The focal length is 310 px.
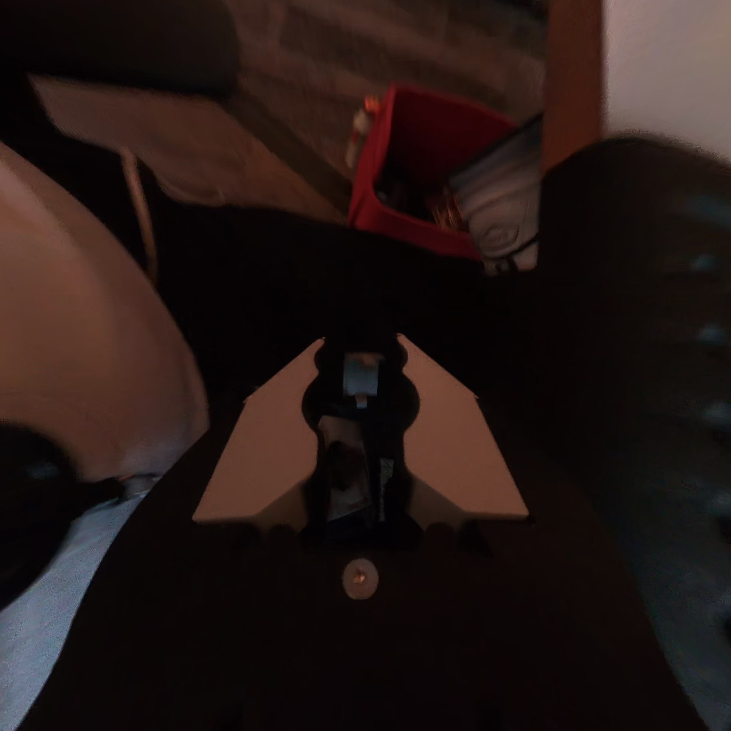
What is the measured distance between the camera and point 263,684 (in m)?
0.040

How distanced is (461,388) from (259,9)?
1.353m

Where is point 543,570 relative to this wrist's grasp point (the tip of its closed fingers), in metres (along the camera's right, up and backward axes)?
(0.033, -0.050, 0.099)

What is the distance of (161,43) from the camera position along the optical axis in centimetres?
17.7

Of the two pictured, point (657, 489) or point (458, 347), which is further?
point (458, 347)

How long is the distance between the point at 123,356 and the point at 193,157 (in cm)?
92.0

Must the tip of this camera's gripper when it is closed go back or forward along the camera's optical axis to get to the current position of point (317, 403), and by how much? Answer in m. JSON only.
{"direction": "back", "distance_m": 0.047}

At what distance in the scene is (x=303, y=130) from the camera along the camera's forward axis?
0.861 meters

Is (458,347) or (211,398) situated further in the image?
(458,347)

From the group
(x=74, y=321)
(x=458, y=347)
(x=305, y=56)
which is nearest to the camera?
(x=74, y=321)

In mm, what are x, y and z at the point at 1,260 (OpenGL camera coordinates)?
(-106, 30, -89)

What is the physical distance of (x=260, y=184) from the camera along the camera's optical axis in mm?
808

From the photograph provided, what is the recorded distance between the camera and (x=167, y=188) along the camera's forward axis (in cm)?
74.6

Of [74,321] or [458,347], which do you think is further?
[458,347]

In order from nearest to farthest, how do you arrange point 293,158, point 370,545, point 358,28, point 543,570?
point 543,570 → point 370,545 → point 293,158 → point 358,28

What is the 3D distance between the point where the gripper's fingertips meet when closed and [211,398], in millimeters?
78

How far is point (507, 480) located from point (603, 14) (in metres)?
0.198

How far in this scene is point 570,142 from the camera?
0.417 ft

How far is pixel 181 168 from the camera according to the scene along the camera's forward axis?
0.765 meters

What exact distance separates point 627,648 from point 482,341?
142 millimetres

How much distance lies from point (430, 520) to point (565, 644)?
3.0cm

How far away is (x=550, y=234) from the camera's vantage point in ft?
0.336

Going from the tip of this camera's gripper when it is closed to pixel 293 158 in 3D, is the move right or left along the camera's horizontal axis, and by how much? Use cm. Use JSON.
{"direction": "left", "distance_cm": 19.5}

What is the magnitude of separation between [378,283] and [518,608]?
0.170m

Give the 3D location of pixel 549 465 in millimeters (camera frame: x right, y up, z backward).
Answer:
(44, -24, -73)

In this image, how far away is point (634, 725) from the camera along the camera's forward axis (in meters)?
0.037

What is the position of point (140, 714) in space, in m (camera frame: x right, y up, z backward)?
(-0.028, -0.043, -0.038)
